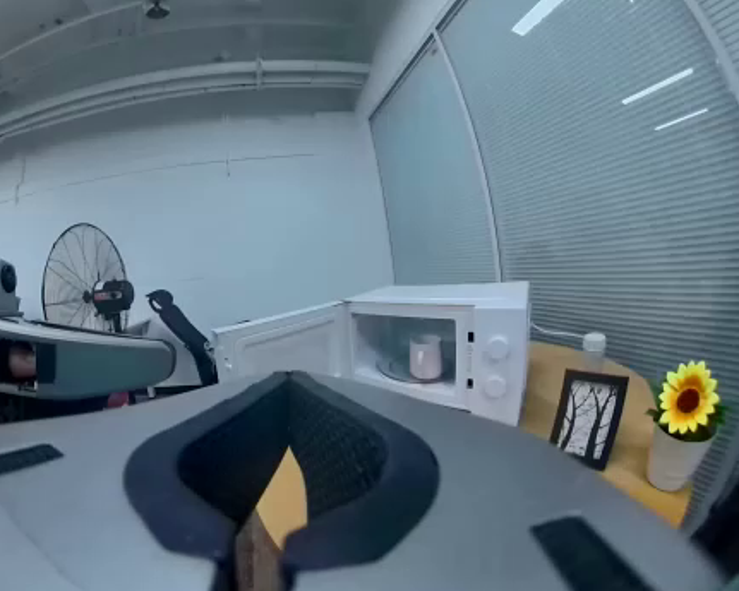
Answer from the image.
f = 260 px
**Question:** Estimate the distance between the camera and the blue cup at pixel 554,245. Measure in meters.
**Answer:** not in view

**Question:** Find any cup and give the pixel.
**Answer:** 424,357

